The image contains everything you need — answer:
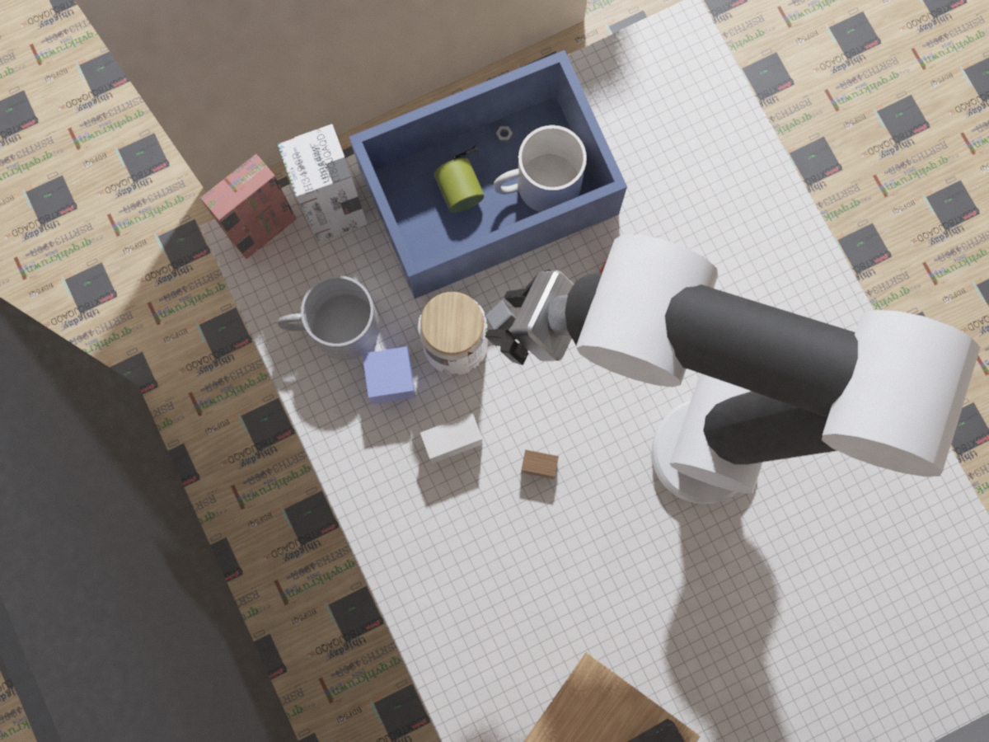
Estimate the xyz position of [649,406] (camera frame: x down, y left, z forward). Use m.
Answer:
(0.047, -0.205, 1.776)

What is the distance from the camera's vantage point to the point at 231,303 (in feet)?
8.07

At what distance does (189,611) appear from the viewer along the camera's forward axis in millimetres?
1969

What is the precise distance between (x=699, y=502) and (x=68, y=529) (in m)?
0.78

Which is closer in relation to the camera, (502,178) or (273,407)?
(502,178)

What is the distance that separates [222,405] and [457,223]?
2.606 feet

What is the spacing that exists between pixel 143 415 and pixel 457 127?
87.5 cm

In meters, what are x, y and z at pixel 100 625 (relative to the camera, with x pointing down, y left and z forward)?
(0.284, 0.440, 1.503)

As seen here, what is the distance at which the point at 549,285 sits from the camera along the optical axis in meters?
1.34

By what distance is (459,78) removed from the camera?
253.9 centimetres

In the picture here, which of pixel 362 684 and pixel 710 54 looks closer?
pixel 710 54

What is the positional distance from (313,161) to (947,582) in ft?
3.17

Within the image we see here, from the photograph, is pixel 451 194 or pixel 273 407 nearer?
pixel 451 194

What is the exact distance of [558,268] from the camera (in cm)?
181.0

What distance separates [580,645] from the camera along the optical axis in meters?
1.72

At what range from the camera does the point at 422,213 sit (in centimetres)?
182.2

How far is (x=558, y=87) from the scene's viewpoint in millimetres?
1812
